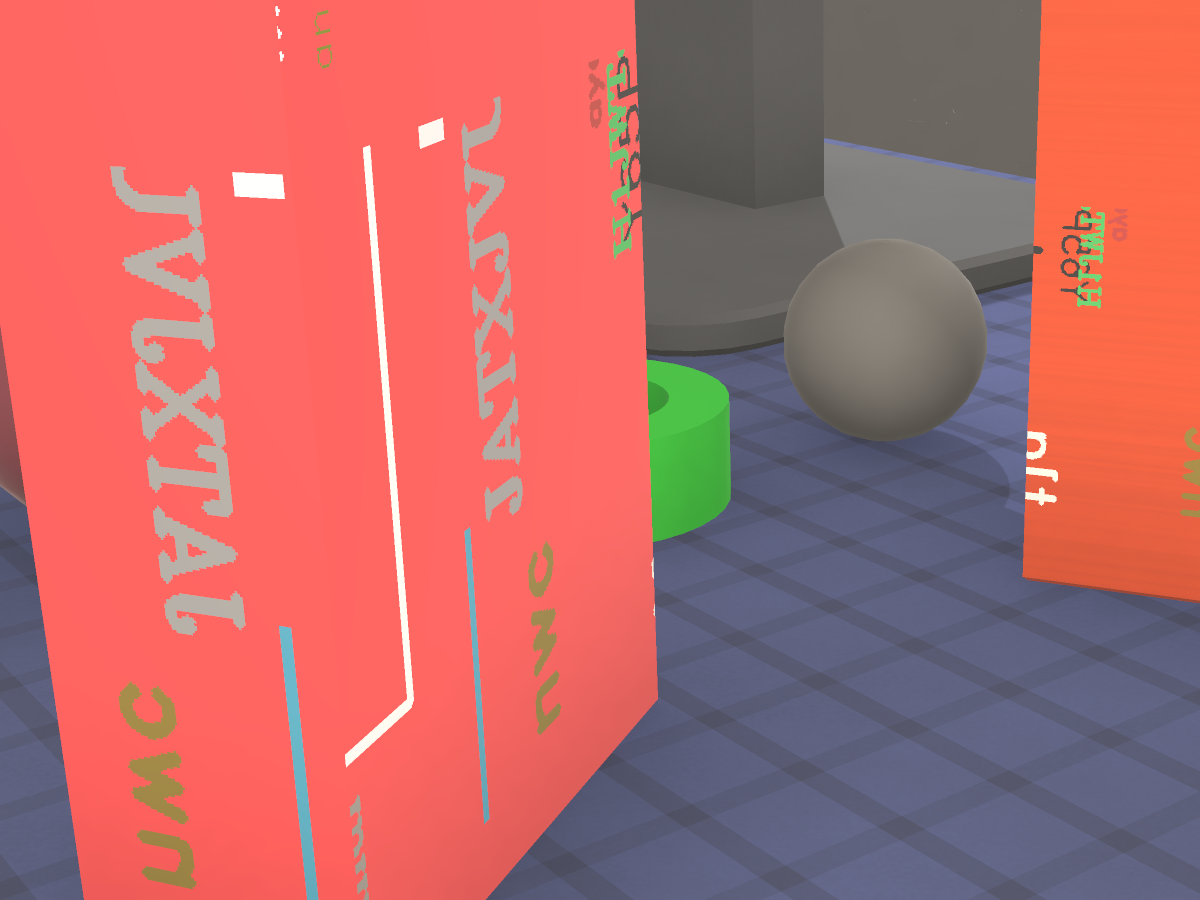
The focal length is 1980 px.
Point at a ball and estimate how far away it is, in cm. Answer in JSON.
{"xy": [885, 339], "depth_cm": 37.0}
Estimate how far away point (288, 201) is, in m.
0.18
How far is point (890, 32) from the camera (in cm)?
315.8
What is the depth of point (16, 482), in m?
0.34
